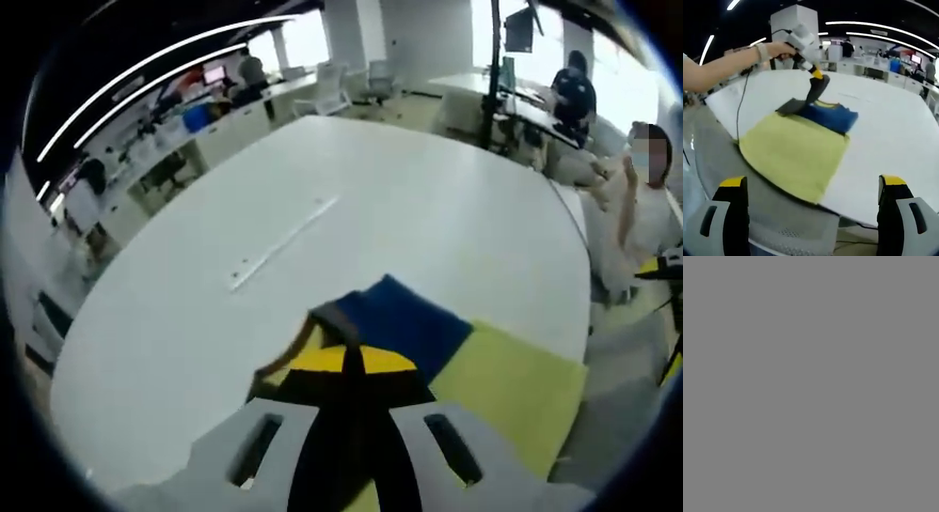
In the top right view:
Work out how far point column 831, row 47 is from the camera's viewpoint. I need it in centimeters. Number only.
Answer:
208.3
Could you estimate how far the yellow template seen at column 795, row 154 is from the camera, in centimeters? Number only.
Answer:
32.1
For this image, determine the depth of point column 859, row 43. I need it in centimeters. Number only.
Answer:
474.5
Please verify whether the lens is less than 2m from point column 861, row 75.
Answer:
No
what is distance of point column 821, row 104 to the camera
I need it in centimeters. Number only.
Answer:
55.2
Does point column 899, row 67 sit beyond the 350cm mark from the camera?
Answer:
No
